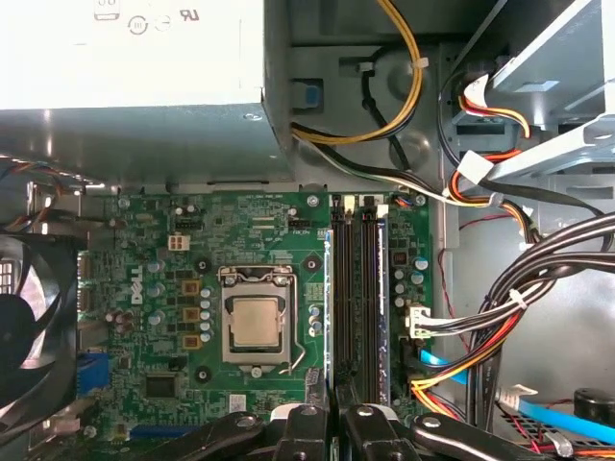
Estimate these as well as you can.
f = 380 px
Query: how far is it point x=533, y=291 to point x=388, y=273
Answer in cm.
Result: About 8 cm.
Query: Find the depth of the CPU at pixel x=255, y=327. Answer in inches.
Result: I'd say 10 in.
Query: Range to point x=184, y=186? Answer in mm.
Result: Its depth is about 277 mm.
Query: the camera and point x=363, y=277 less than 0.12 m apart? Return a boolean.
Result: False
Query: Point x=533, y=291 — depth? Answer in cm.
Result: 20 cm or so.
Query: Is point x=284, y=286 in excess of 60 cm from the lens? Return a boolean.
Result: False
